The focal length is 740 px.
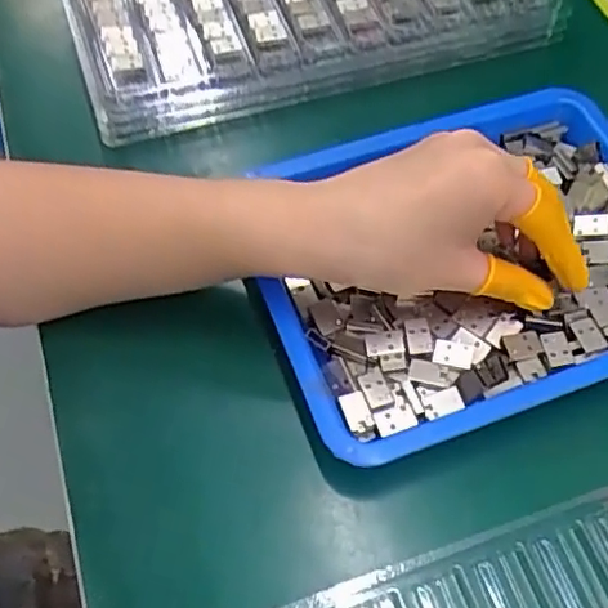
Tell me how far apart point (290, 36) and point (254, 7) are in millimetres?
33

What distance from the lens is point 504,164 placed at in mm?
312

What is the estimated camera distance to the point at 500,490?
12.51 inches

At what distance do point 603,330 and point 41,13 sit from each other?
16.67 inches

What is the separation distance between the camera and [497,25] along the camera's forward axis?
48.6 centimetres

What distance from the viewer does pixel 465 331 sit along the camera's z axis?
348 millimetres

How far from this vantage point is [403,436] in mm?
315

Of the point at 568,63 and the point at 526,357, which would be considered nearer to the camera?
the point at 526,357

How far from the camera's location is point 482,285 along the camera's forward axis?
13.03 inches

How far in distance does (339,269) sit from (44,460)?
0.979m

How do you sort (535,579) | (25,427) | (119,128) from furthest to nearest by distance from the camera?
1. (25,427)
2. (119,128)
3. (535,579)

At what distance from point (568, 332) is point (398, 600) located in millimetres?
146

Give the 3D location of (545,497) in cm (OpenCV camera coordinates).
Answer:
(10.7, 8.6, 31.9)

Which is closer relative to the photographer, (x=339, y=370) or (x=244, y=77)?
(x=339, y=370)

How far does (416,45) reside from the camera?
46.8 cm

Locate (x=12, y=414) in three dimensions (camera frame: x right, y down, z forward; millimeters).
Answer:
(-441, 169, 1164)

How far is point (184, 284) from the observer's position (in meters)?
0.348

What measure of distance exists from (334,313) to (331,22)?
0.204 m

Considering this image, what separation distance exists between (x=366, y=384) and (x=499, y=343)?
2.63 inches

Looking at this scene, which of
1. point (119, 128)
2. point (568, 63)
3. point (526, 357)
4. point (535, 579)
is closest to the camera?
point (535, 579)

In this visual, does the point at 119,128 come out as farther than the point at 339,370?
Yes

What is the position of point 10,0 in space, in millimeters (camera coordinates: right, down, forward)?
(-205, -213, 558)

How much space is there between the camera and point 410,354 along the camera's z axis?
0.342m
